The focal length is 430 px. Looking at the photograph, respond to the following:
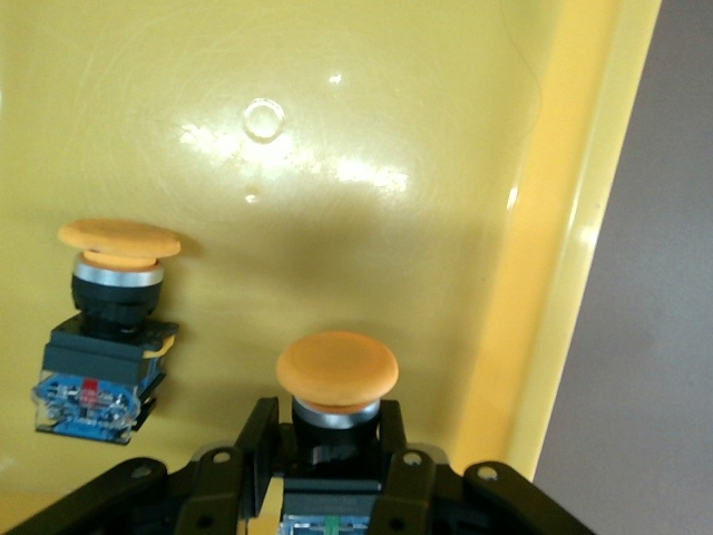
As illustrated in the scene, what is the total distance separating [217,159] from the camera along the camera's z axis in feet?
0.560

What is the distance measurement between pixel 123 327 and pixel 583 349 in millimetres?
197

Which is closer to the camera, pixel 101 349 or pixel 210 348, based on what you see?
pixel 101 349

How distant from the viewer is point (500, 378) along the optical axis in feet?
0.603

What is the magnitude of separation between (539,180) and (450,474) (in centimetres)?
11.9

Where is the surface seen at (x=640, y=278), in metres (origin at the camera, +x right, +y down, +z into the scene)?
(0.130, 0.004, 0.198)

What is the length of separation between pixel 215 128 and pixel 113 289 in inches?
2.81

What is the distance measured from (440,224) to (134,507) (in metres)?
0.142

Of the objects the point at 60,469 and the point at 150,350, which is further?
the point at 60,469

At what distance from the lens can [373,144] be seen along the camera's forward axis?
17.5 cm

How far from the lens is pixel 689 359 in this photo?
0.207 meters

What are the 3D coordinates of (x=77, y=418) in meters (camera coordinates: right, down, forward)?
(-0.104, 0.055, 0.157)

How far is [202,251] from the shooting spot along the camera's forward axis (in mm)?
176

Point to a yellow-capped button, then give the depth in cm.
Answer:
(337,368), 13.6 cm

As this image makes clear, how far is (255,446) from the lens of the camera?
0.126 m

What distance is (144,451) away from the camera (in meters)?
0.189

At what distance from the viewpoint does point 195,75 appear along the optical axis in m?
0.165

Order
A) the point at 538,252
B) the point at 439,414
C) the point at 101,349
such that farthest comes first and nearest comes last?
the point at 439,414
the point at 538,252
the point at 101,349
